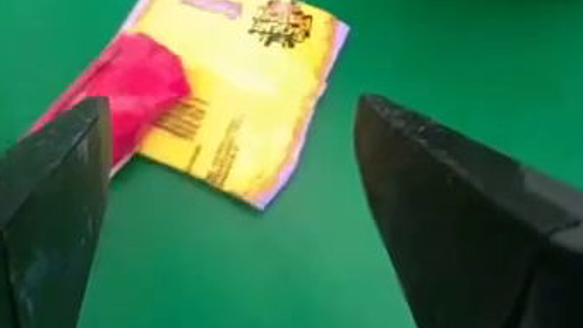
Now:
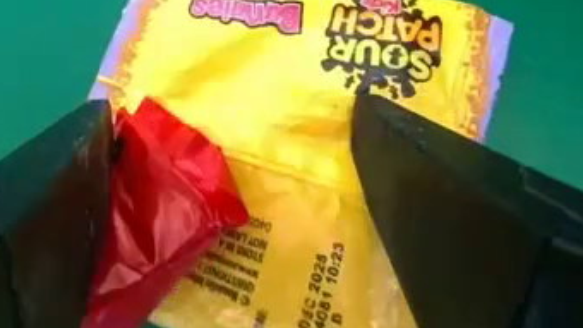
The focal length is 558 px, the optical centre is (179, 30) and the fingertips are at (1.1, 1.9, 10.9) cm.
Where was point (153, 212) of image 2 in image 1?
[139, 90]
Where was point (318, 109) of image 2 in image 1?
[242, 52]
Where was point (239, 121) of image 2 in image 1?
[199, 54]
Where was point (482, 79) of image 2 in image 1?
[330, 47]
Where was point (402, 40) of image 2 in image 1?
[290, 22]
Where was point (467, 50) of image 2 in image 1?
[324, 33]
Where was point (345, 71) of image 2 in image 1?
[259, 34]
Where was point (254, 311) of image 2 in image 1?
[195, 145]
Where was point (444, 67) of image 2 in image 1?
[311, 38]
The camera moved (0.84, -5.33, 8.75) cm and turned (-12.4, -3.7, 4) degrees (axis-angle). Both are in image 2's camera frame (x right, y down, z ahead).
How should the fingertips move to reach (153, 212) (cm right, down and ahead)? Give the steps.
Same point in image 1: (139, 90)
Lens distortion: small
Corrected for the turn = (139, 90) rotated by (12.4, 3.7, -4) degrees = (175, -30)
Disparity in y = -30 - 212 = -242 px
Pixels from centre = -30 - 30 = -60 px
Depth = (focal length * move down - pixels from centre * move ahead) / disparity = (558 * (-5.33) - (-60) * 8.75) / (-242) = (-2974.14 - (-525)) / (-242) = -2449.14 / (-242) = 10.1 cm
Right of the camera = (x - centre x) * depth / focal length = (153 - 179) * 10.1 / 558 = -0.5 cm
Down from the camera = (y - centre y) * depth / focal length = (212 - 30) * 10.1 / 558 = 3.3 cm
From the fingertips = (right, down, depth) - fingertips = (-0.5, 3.3, 10.1) - (1.1, 1.9, 10.9) = (-1.6, 1.4, -0.8) cm
If I closed now, would that point be between the fingertips? maybe
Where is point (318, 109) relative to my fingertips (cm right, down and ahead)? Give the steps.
Same point in image 1: (242, 52)
Lens distortion: small
Corrected for the turn = (242, 52) rotated by (12.4, 3.7, -4) degrees = (277, -76)
Disparity in y = -76 - 109 = -185 px
Pixels from centre = -76 - 30 = -106 px
Depth = (focal length * move down - pixels from centre * move ahead) / disparity = (558 * (-5.33) - (-106) * 8.75) / (-185) = (-2974.14 - (-927.5)) / (-185) = -2046.64 / (-185) = 11.1 cm
Right of the camera = (x - centre x) * depth / focal length = (318 - 179) * 11.1 / 558 = 2.8 cm
Down from the camera = (y - centre y) * depth / focal length = (109 - 30) * 11.1 / 558 = 1.6 cm
From the fingertips = (right, down, depth) - fingertips = (2.8, 1.6, 11.1) - (1.1, 1.9, 10.9) = (1.7, -0.3, 0.2) cm
If I closed now, would that point be between the fingertips? yes
